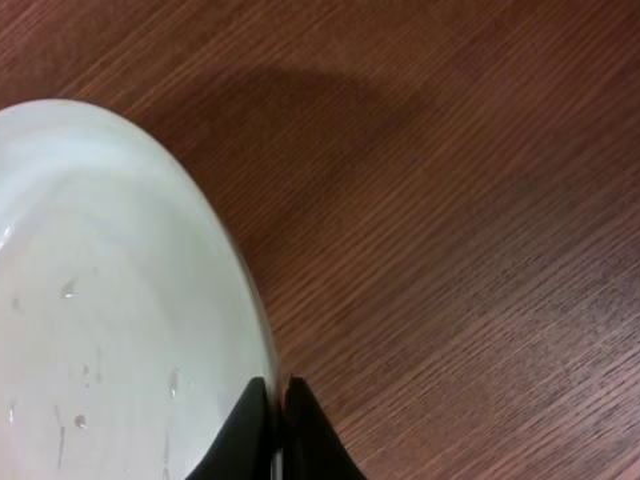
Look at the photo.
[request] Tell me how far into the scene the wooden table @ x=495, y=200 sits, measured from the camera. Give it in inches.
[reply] 7.4
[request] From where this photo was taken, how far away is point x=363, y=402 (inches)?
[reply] 7.2
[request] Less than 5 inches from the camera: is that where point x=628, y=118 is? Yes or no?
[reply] No
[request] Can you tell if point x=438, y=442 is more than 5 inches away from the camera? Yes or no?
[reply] Yes
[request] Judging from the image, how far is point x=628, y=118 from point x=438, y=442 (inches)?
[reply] 6.0
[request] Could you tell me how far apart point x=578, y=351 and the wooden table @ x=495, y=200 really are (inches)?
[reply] 2.7
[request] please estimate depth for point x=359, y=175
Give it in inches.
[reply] 7.4
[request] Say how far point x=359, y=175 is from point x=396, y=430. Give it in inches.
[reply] 4.2
